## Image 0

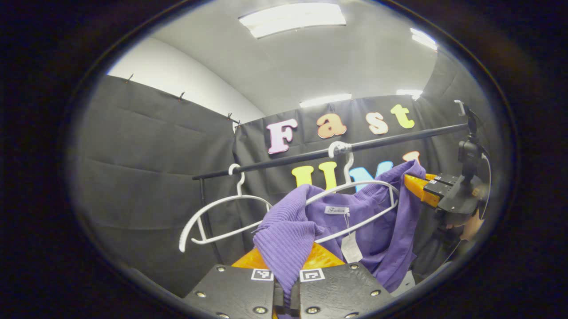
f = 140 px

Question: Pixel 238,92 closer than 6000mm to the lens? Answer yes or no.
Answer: Yes.

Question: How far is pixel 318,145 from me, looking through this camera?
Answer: 1105mm.

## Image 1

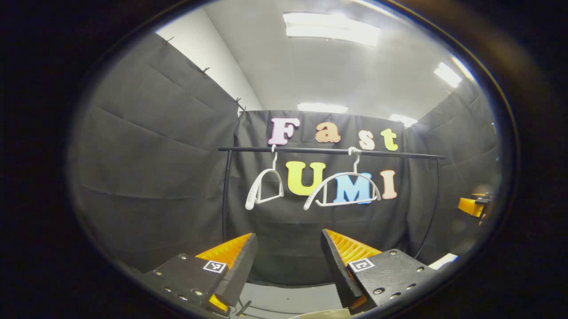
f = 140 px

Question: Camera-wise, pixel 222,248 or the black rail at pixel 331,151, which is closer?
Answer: Pixel 222,248.

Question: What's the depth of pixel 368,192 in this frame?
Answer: 984mm.

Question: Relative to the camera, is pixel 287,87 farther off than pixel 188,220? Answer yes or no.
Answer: Yes.

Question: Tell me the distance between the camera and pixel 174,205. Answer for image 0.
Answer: 661mm.

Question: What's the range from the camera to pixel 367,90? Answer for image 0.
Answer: 2258mm.

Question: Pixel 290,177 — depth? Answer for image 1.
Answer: 1131mm.

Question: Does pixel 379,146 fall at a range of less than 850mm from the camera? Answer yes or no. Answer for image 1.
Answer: No.

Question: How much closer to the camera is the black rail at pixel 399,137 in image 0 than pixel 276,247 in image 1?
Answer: 675mm.

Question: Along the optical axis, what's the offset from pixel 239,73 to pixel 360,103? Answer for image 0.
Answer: -981mm.

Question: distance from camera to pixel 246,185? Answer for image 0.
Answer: 1123mm.

